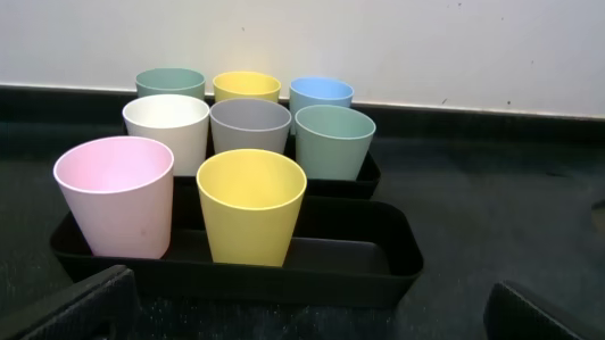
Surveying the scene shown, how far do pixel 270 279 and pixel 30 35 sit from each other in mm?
460

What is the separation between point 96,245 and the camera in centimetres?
26.6

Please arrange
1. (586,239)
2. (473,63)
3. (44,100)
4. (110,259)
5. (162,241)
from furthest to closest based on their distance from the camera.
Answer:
(473,63) > (44,100) > (586,239) > (162,241) > (110,259)

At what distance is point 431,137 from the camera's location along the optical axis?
0.595 meters

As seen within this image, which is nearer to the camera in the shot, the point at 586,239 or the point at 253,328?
the point at 253,328

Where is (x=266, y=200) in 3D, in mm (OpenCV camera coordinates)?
(-30, 26, 310)

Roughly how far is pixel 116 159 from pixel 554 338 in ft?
0.999

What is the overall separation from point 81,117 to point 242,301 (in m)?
0.375

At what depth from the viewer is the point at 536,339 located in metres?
0.079

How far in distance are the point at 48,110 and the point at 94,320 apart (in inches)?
20.35

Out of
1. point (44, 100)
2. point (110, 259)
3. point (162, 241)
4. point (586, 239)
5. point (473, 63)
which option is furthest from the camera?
point (473, 63)

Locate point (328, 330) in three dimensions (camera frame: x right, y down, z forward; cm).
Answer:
(1.9, 11.7, 26.5)

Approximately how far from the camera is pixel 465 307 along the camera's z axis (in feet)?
0.964

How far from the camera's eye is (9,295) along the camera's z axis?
25.5 cm

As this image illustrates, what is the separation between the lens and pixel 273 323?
26.5 cm

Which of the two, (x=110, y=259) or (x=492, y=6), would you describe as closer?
(x=110, y=259)

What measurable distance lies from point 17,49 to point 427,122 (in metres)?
0.584

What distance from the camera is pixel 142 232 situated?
26.8 cm

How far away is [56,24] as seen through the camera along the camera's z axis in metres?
0.467

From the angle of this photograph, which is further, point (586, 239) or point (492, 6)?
point (492, 6)

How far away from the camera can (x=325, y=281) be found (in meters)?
0.269

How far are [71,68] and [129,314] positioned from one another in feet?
1.686

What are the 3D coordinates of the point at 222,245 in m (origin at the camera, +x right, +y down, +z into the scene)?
(-0.059, 0.055, 0.266)
